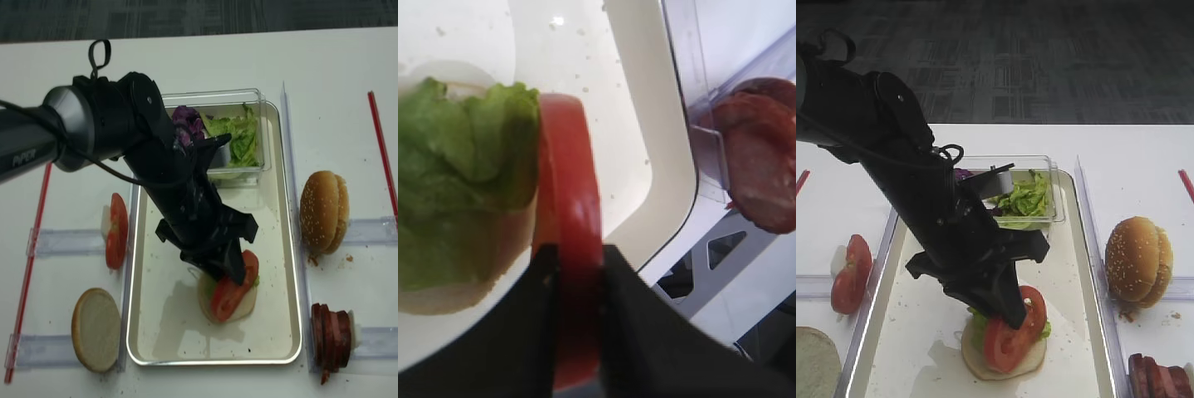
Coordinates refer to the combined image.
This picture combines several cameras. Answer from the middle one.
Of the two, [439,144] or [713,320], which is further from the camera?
[713,320]

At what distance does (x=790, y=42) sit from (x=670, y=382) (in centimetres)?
27.9

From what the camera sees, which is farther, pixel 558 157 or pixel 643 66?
pixel 643 66

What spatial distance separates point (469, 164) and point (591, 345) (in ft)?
0.214

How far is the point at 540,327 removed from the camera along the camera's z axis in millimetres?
75

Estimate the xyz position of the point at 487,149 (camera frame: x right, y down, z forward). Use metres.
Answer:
(-0.036, -0.016, 0.132)

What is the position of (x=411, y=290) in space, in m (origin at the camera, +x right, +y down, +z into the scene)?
(-0.066, 0.032, 0.143)

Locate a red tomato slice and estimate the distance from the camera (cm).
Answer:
(568,190), 10.0 cm

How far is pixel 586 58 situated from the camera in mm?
174

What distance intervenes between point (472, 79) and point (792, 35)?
0.735ft

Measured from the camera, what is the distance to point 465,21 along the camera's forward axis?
0.449 ft

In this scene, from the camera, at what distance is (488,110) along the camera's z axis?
132 mm

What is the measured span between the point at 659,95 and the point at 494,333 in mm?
147

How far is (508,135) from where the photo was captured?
13.6 cm

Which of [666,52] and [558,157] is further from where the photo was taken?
[666,52]

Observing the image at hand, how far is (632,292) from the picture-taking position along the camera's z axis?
89 millimetres

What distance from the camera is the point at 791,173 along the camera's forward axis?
7.29 inches

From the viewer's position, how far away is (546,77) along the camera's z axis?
16.5 cm
